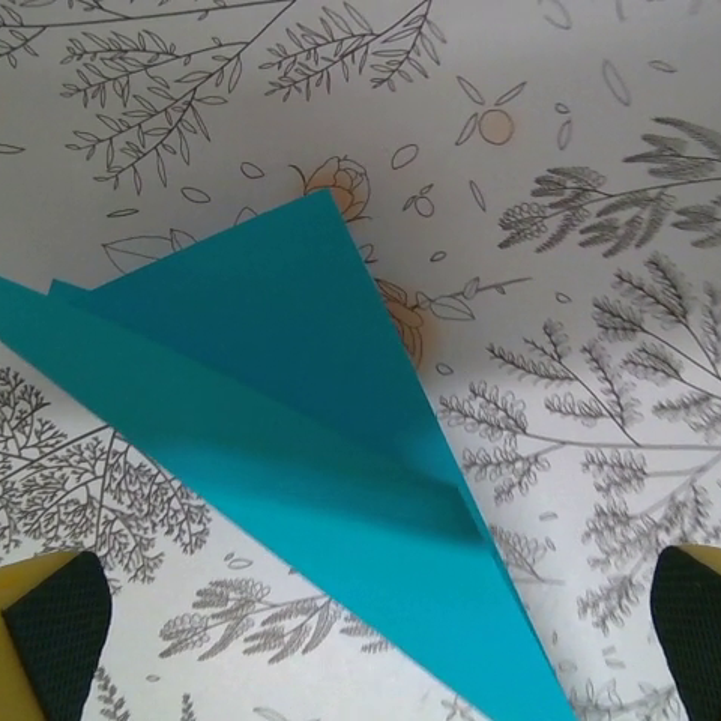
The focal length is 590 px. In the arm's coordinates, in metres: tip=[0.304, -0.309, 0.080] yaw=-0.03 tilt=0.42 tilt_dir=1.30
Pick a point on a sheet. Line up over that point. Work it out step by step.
Sheet: at (591, 211)
Where the gripper would land: (354, 490)
Error right in the picture ≈ 0.066 m
Error up in the picture ≈ 0.071 m
Picture right, in the arm's axes = (cos(yaw), sin(yaw)) = (cos(-0.03), sin(-0.03)) = (1.000, -0.030)
Picture up, in the arm's axes = (-sin(yaw), cos(yaw)) = (0.030, 1.000)
Move = error right × picture right + error up × picture up = 0.066 × (1.000, -0.030) + 0.071 × (0.030, 1.000) = (0.068, 0.069) m
New position = tip + move = (0.304, -0.309) + (0.068, 0.069) = (0.372, -0.240) m
Distance to move = √(0.068² + 0.069²) = 0.097 m
Lined up before the move (within 0.02 m)? 0.097 ≥ 0.02, so no
